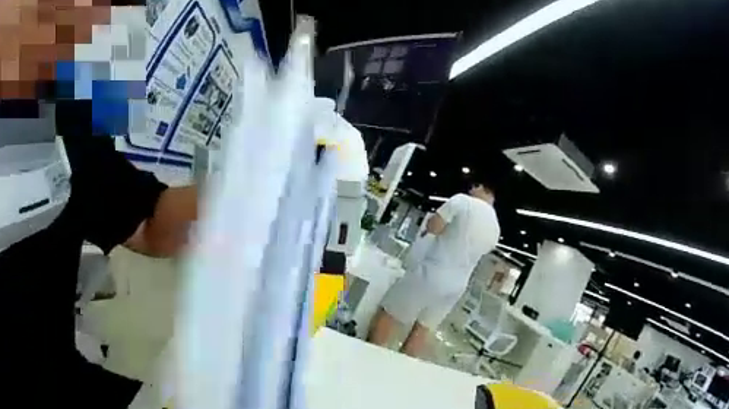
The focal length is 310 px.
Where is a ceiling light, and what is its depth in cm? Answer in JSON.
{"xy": [621, 232], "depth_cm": 315.6}
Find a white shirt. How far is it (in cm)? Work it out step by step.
Position in the image: (469, 235)
Opposite edges: (450, 284), (476, 197)
Size in pixels = sqrt((476 - 450)^2 + (284 - 197)^2) = 91 px
True size: about 52.7 cm
Distance from the camera = focal length * true size / size in pixels = 310 * 52.7 / 91 = 179.5 cm
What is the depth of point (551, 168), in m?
2.936
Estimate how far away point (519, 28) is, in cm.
140.5
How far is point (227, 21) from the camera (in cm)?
189.3
